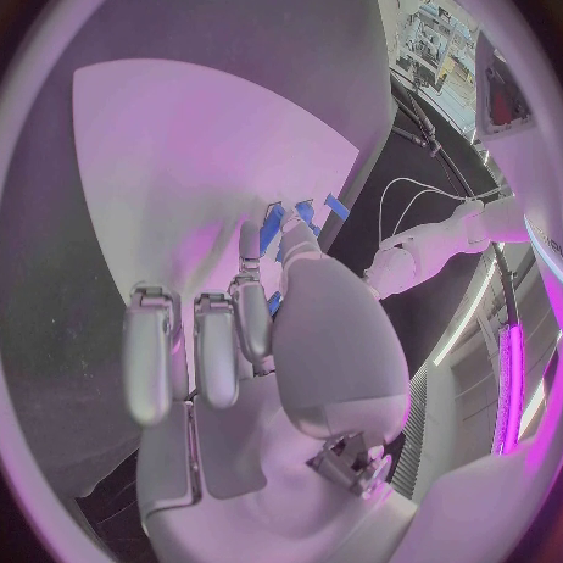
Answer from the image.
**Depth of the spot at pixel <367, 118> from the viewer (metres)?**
Maybe 0.220 m.

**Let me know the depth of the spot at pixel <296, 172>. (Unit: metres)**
Approximately 0.150 m.

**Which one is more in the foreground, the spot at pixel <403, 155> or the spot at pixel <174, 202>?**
The nearer one is the spot at pixel <174, 202>.

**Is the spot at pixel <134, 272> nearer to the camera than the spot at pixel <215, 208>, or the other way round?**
The spot at pixel <134, 272> is the nearer one.

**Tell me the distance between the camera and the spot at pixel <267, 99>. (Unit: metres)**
The depth is 0.076 m.

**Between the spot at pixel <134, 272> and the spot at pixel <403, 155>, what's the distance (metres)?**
It's about 0.820 m.

